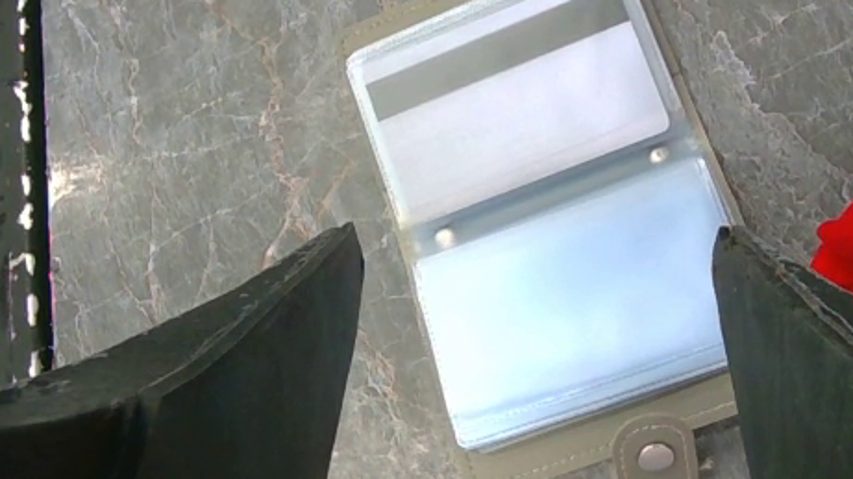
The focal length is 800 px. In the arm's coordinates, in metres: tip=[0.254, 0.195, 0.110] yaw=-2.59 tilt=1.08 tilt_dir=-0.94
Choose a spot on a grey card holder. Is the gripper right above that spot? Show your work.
Grey card holder: pixel (561, 204)
Where the gripper would land: (585, 264)
Offset right in the image ≈ -0.007 m
Offset up in the image ≈ 0.019 m
Image right, in the arm's axes = (cos(yaw), sin(yaw)) = (cos(-2.59), sin(-2.59)) = (-0.852, -0.524)
Image up, in the arm's axes = (-sin(yaw), cos(yaw)) = (0.524, -0.852)
Move = offset right × image right + offset up × image up = -0.007 × (-0.852, -0.524) + 0.019 × (0.524, -0.852) = (0.016, -0.013) m
Goal = tip + move = (0.254, 0.195) + (0.016, -0.013) = (0.270, 0.182) m
Distance to move = √(0.016² + (-0.013)²) = 0.021 m
Lined up (within 0.02 m)? 0.021 ≥ 0.02, so no
